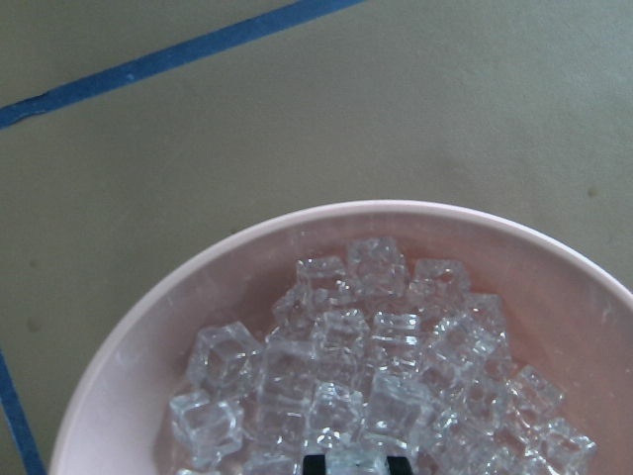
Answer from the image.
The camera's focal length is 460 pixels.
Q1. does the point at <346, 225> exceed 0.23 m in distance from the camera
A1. no

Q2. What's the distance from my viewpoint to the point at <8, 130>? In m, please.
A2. about 0.227 m

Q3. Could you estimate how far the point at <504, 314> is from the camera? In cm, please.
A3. about 19.3 cm

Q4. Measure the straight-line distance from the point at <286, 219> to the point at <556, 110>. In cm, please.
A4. about 16.5 cm

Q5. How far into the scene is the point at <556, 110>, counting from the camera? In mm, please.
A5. about 221 mm

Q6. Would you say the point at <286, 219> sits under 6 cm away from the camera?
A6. no

